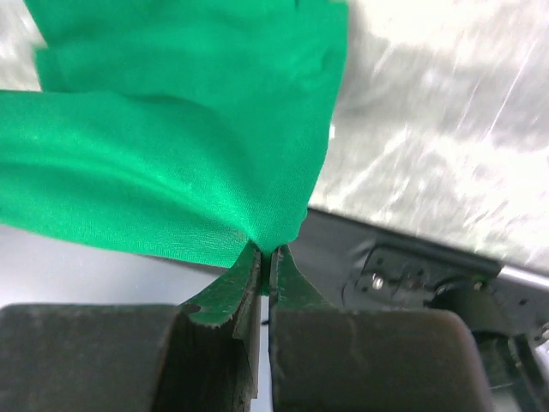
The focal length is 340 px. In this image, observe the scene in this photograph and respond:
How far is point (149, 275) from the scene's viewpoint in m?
0.404

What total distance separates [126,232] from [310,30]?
6.87 inches

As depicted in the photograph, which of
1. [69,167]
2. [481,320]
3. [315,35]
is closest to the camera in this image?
[69,167]

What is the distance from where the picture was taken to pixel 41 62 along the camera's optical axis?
0.891 ft

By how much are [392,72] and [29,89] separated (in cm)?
31.4

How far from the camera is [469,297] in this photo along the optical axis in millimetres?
289

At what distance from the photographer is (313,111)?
216mm

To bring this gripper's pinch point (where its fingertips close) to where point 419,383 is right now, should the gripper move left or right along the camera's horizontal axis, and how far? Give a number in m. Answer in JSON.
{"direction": "right", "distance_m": 0.017}

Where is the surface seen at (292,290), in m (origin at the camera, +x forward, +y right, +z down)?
(0.087, 0.003, 0.022)

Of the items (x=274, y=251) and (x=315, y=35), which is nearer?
(x=274, y=251)

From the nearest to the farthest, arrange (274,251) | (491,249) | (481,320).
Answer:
(274,251) < (481,320) < (491,249)

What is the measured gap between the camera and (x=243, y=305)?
3.06 inches

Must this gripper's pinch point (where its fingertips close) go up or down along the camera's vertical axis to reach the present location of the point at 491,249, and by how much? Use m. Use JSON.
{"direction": "down", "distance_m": 0.023}

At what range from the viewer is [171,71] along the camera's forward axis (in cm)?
24.5

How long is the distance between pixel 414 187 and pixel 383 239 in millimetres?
60

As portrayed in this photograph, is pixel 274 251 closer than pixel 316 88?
Yes

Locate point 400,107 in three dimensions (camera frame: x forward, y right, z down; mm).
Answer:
(254, 90, -73)

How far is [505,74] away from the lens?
229 mm

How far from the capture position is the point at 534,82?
9.01 inches

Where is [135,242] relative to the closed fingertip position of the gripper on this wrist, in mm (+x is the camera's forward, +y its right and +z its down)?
(39, -76, 3)

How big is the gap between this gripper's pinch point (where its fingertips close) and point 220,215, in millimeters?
38

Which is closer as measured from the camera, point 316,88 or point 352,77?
point 316,88

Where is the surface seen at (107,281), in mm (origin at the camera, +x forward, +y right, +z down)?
(424, -220, 97)

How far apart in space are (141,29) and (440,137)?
240mm

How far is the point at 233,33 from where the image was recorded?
0.767 feet

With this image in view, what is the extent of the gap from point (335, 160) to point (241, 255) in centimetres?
18.6

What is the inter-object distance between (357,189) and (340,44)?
12.1 cm
